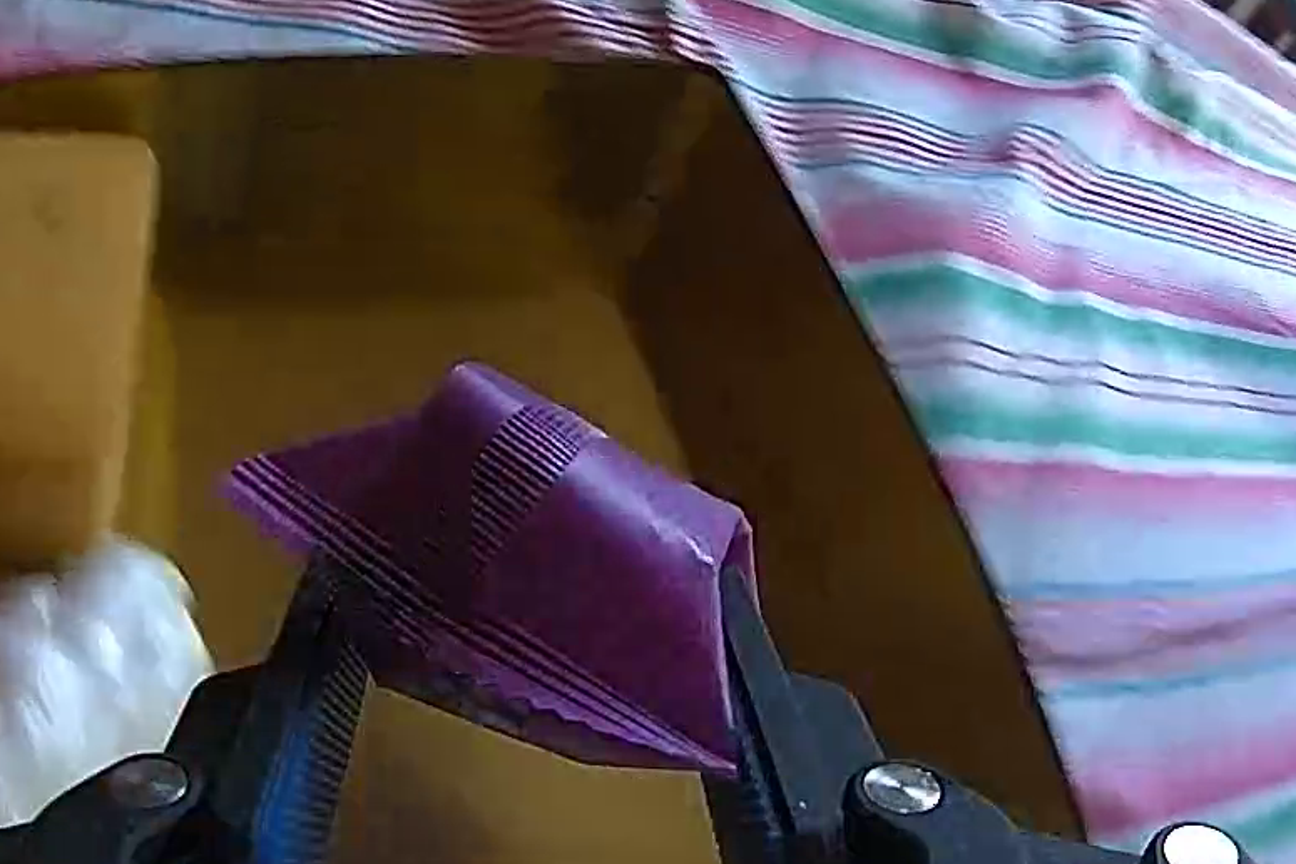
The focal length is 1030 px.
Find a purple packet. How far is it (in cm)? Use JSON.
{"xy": [529, 577], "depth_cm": 10.1}
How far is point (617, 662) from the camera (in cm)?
9.5
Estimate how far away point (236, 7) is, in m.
0.298
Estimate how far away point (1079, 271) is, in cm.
32.6
